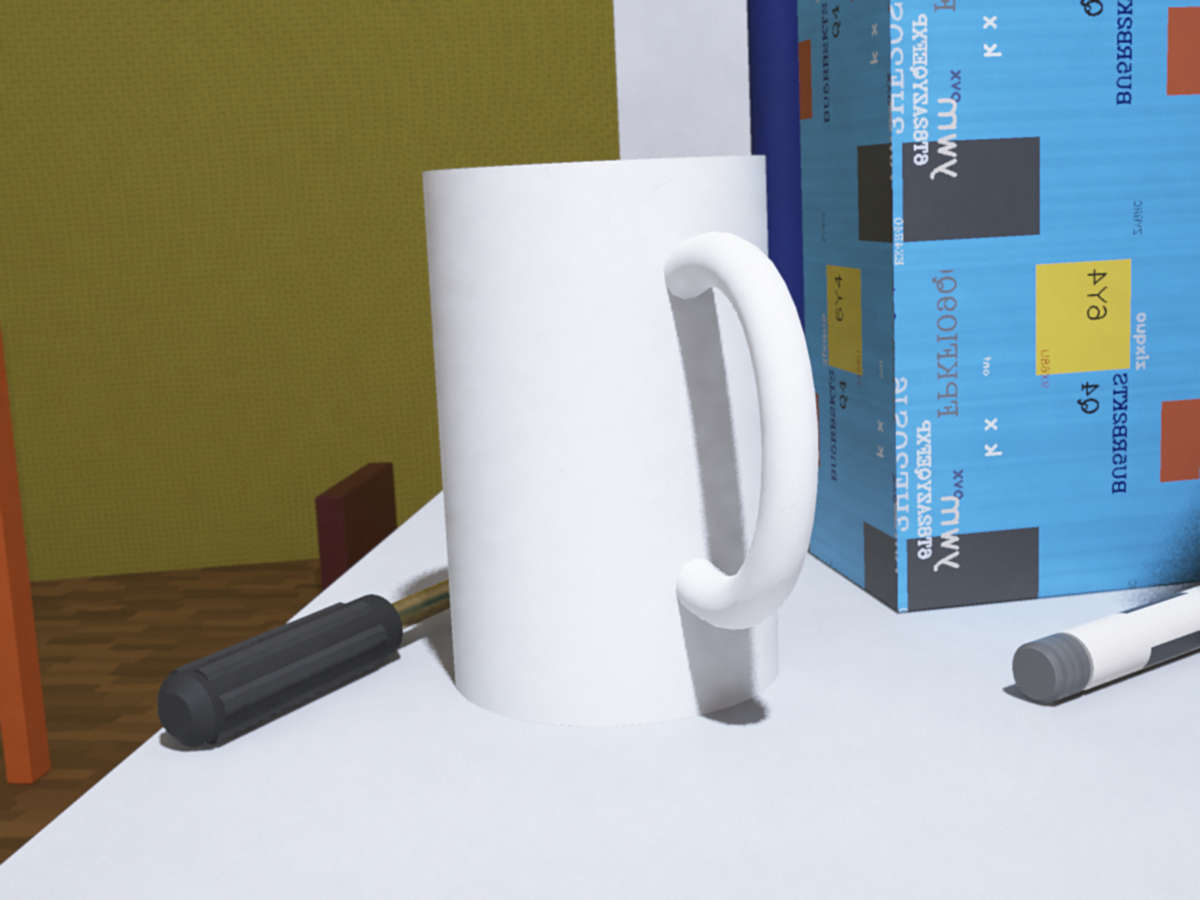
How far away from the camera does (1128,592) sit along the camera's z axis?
0.374m

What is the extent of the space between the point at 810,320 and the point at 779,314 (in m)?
0.151

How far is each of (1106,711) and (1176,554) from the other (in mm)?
97

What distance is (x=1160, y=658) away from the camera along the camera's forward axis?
31.5cm

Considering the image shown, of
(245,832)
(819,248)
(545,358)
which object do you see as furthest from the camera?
(819,248)

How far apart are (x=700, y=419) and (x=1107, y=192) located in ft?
0.425

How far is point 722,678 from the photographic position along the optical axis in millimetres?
304

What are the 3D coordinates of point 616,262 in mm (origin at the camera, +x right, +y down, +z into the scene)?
(3, -35, 284)

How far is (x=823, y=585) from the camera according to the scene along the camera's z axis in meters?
0.393

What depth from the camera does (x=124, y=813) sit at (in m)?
0.267

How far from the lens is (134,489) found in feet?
10.169

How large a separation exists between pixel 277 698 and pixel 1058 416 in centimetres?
19.1

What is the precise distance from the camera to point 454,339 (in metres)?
0.301

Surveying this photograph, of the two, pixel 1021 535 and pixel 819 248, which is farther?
pixel 819 248

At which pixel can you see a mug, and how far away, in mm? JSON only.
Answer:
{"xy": [617, 435], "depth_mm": 289}

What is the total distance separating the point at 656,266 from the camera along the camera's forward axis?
0.285 meters

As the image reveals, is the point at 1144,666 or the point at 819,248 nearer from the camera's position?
the point at 1144,666

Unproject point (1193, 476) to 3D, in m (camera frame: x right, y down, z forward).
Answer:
(0.144, 0.006, 0.374)
